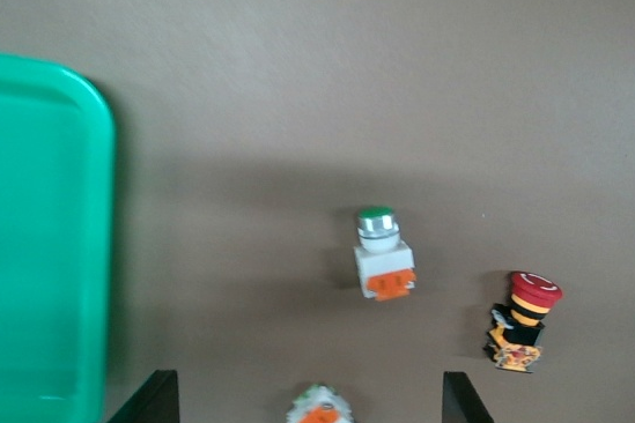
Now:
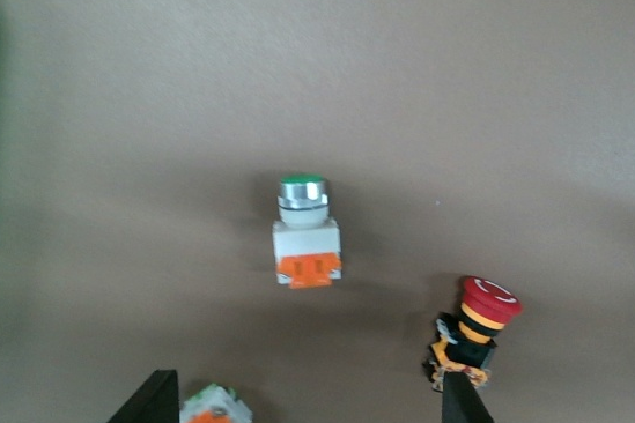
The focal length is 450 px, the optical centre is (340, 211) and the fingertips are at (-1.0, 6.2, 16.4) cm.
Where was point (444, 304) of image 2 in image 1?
[498, 296]
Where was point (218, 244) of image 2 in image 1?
[310, 270]
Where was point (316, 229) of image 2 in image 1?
[393, 252]
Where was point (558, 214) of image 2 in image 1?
[582, 213]
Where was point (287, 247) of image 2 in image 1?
[371, 269]
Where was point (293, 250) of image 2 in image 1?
[376, 271]
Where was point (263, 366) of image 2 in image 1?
[354, 365]
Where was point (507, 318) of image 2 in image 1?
[551, 303]
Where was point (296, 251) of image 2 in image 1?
[379, 271]
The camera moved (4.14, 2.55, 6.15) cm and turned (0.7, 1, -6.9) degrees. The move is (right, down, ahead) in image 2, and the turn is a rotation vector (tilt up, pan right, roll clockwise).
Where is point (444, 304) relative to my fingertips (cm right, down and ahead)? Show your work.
Match in image 1: (498, 296)
Lens distortion: small
Corrected for the turn = (498, 296) rotated by (-0.7, -1, 6.9) degrees = (478, 319)
Shift in x = 478 - 444 = 34 px
Pixels from centre = 478 - 340 = 138 px
Depth = (focal length × move right - pixels from centre × move ahead) / shift = (450 × 4.14 - 138 × 6.15) / 34 = (1863 - 848.7) / 34 = 1014.3 / 34 = 29.8 cm
Right of the camera = (x - centre x) × depth / focal length = (444 - 340) × 29.8 / 450 = 6.9 cm
Down from the camera = (y - centre y) × depth / focal length = (304 - 211) × 29.8 / 450 = 6.2 cm
From the fingertips = (right, down, depth) - fingertips = (6.9, 6.2, 29.8) - (-1.0, 6.2, 16.4) = (7.9, 0.0, 13.4) cm
Is that point where the fingertips would close? no
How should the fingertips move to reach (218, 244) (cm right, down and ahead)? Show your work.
Match in image 1: (310, 270)
Lens distortion: small
Corrected for the turn = (310, 270) rotated by (-0.7, -1, 6.9) degrees = (295, 271)
Shift in x = 295 - 218 = 77 px
Pixels from centre = 295 - 340 = -45 px
Depth = (focal length × move right - pixels from centre × move ahead) / shift = (450 × 4.14 - (-45) × 6.15) / 77 = (1863 - (-276.75)) / 77 = 2139.75 / 77 = 27.8 cm
Right of the camera = (x - centre x) × depth / focal length = (218 - 340) × 27.8 / 450 = -7.5 cm
Down from the camera = (y - centre y) × depth / focal length = (244 - 211) × 27.8 / 450 = 2.0 cm
From the fingertips = (right, down, depth) - fingertips = (-7.5, 2.0, 27.8) - (-1.0, 6.2, 16.4) = (-6.5, -4.2, 11.4) cm
Is that point where the fingertips would close? no
